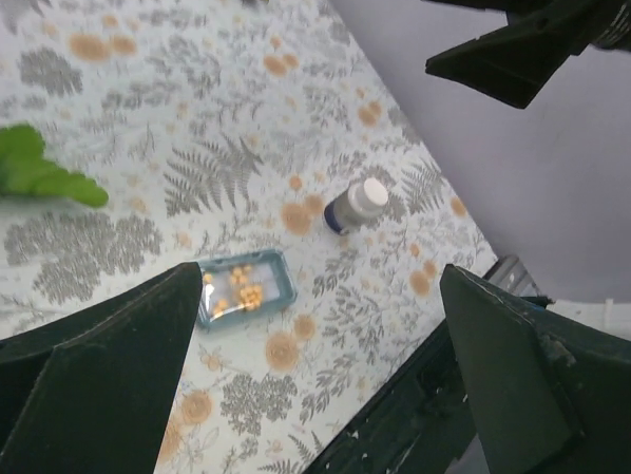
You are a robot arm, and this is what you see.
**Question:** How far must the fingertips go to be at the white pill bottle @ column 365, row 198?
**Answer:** 37 cm

